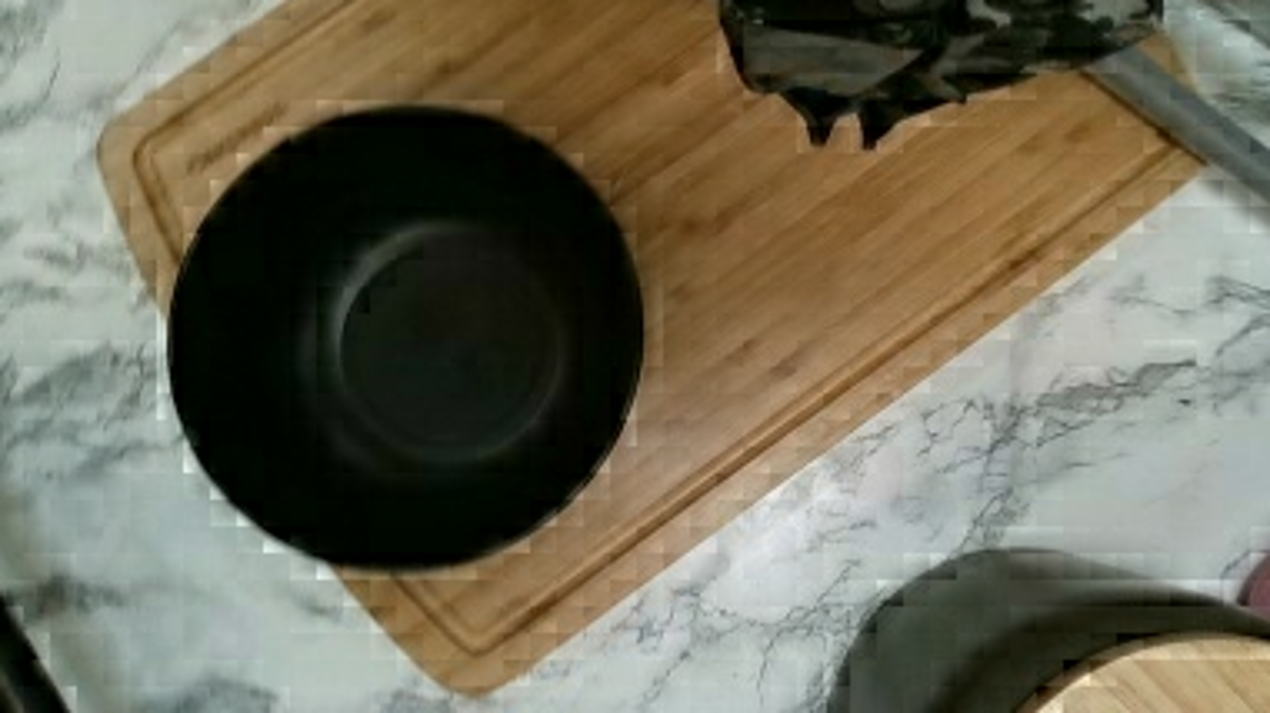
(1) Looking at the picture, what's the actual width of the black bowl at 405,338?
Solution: 16.6cm
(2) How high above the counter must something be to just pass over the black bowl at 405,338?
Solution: 8.3cm
